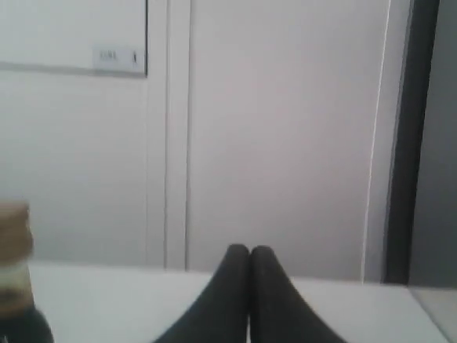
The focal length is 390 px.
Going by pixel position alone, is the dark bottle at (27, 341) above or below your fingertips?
Below
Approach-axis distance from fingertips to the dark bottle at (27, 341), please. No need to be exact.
Approximately 10 centimeters
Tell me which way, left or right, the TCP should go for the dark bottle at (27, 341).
Left
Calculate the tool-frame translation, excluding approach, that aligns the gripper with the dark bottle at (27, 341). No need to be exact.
14 centimeters to the left, then 12 centimeters down
